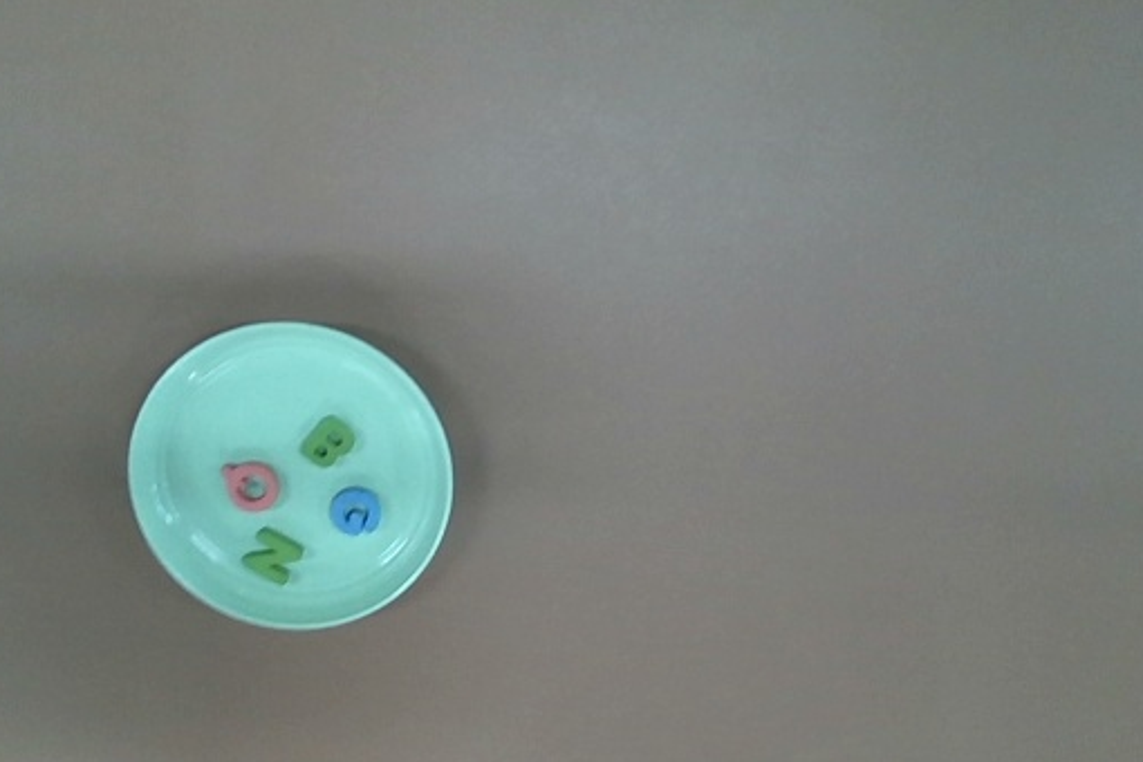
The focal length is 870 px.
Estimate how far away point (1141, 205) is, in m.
0.542
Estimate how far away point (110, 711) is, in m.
0.604
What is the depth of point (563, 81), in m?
0.504
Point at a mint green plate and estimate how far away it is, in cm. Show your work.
Position in the image: (254, 388)
Edge pixels: (128, 476), (451, 476)
Span in the image = 451 - 128 = 323 px
Real span ≈ 19.7 cm
Distance = focal length × real span / span in the image = 870 × 19.7 / 323 = 53.1 cm
